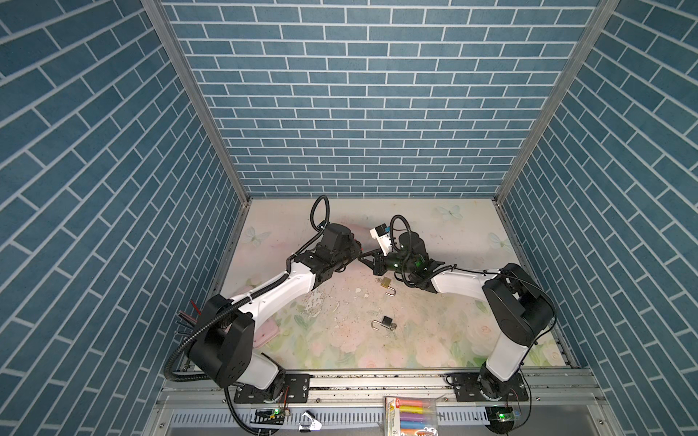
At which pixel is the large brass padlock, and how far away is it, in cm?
(385, 282), 96.1 cm
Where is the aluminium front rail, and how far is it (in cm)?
(581, 387), 77.3 cm
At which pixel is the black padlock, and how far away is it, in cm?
(388, 322), 86.8 cm
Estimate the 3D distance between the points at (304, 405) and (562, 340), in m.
0.84
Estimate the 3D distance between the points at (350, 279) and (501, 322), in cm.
55.7
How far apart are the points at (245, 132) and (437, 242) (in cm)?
86.1
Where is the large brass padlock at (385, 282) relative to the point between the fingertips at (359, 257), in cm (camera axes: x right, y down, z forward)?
9.4, 10.2, 9.1
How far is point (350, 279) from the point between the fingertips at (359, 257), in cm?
14.7
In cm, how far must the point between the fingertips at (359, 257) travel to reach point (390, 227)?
16.3
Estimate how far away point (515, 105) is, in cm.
94.3
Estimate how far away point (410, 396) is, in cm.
73.7
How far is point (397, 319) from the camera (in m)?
0.88
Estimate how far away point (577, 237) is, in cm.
82.6
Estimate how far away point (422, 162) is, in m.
1.12
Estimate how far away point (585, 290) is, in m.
0.80
